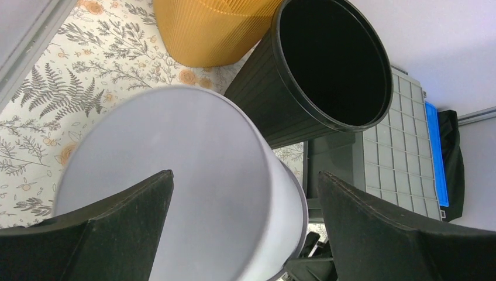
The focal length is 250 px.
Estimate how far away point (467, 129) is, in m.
0.88
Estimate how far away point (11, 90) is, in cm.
40.6
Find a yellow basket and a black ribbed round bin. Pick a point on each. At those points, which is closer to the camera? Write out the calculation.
Yellow basket: pixel (210, 29), depth ≈ 42.3 cm
Black ribbed round bin: pixel (310, 88), depth ≈ 53.8 cm
Depths: 42.3 < 53.8
Closer: yellow basket
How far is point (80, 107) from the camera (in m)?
0.44
